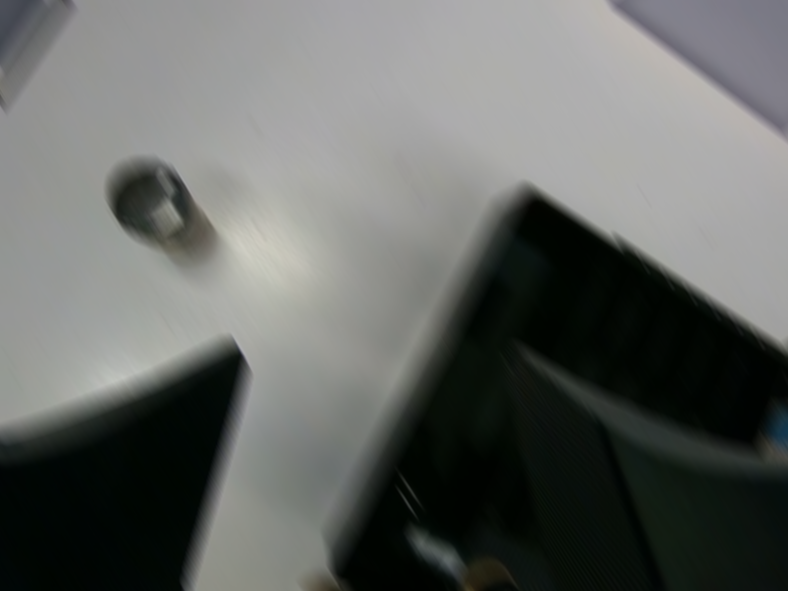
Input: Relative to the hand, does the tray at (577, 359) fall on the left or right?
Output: Right, judging by the image.
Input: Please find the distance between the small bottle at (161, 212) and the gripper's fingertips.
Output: About 177 mm straight-line.
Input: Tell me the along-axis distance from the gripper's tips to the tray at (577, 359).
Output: The tray at (577, 359): 147 mm.
